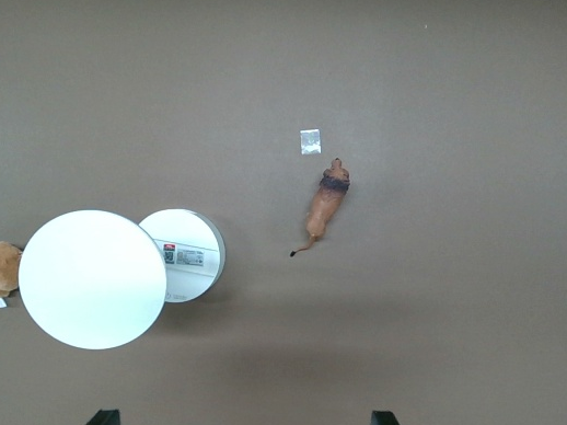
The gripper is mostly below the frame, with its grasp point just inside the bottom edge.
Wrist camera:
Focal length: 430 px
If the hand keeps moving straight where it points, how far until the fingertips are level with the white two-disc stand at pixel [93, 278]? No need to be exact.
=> 18 cm
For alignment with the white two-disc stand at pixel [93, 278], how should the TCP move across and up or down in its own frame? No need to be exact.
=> 14 cm left and 3 cm up
